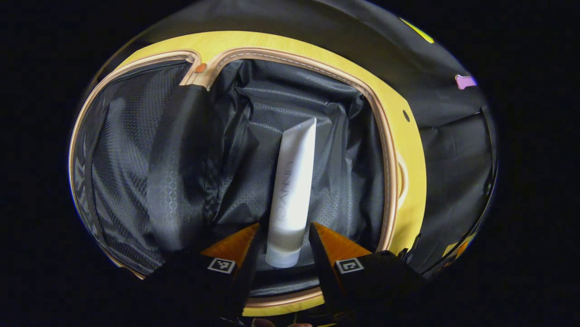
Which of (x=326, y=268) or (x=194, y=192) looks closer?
(x=326, y=268)

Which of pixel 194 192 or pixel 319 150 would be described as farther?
pixel 319 150

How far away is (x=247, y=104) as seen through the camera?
15.1cm

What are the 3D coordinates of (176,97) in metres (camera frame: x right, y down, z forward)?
(-0.088, -0.060, 0.074)

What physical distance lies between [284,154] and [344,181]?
104 mm

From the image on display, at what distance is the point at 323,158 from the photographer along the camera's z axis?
183 millimetres

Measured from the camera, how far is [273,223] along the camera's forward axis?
12.3 centimetres

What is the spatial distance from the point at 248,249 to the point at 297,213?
2.18 inches

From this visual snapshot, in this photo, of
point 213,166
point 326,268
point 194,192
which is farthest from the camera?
point 213,166

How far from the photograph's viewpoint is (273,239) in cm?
11.9

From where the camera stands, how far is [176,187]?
7.0cm

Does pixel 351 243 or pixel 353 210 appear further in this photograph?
pixel 353 210

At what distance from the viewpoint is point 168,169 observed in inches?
2.65

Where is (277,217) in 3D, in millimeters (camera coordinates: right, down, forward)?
(-11, 53, 122)

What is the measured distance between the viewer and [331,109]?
7.82 inches

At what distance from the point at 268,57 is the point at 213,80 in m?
0.072

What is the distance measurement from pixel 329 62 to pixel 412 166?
1.352ft

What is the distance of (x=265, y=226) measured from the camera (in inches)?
5.74

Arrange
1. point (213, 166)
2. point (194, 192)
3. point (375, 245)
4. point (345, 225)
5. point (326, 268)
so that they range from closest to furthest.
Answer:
point (326, 268)
point (194, 192)
point (213, 166)
point (375, 245)
point (345, 225)

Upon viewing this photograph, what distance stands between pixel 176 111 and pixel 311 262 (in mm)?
238

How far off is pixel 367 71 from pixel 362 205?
43.7cm

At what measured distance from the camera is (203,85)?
0.082 meters

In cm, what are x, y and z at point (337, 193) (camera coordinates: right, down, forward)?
(6.6, 4.4, 18.4)
